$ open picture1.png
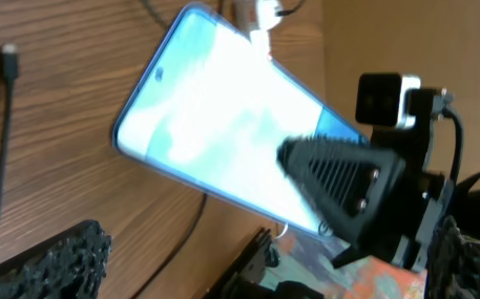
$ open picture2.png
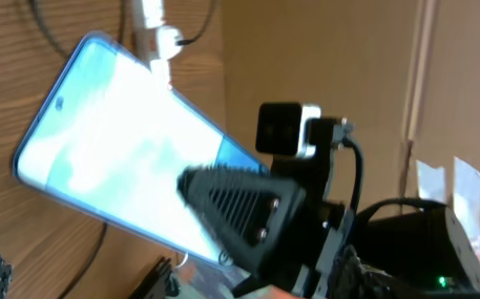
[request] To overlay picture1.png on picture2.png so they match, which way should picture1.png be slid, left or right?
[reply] left
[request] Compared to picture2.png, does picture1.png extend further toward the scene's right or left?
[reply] left
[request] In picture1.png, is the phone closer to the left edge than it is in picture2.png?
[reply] no
